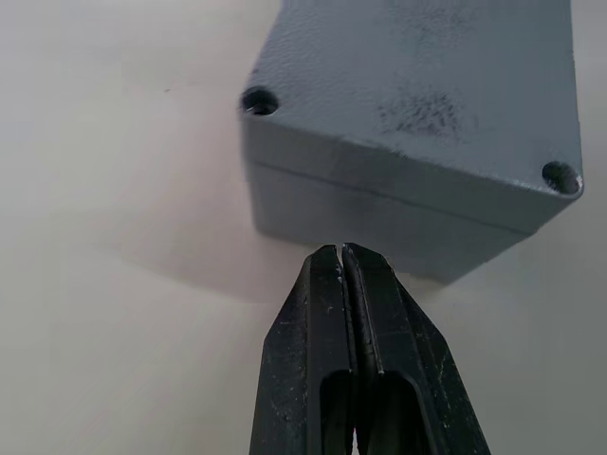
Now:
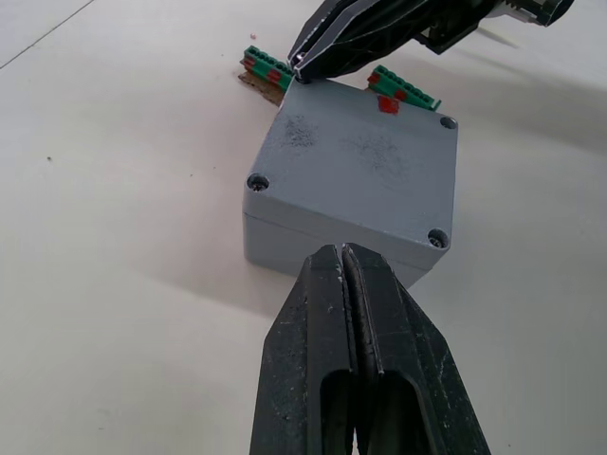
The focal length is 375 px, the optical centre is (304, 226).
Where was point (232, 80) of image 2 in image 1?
out of view
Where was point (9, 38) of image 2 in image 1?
out of view
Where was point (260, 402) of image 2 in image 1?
on the gripper
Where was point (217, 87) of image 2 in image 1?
out of view
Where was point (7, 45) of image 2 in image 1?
out of view
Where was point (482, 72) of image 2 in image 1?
out of view
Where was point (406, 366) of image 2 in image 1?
on the gripper
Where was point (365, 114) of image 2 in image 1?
out of view
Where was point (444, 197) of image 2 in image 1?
[551, 101]
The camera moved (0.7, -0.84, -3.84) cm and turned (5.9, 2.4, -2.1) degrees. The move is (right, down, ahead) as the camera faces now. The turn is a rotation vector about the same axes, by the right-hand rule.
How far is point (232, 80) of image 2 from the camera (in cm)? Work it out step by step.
Same point in image 1: out of view, so can't triangulate
Depth ≈ 21.9 cm
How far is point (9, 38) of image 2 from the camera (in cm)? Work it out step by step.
Same point in image 1: out of view, so can't triangulate
Depth ≈ 21.3 cm
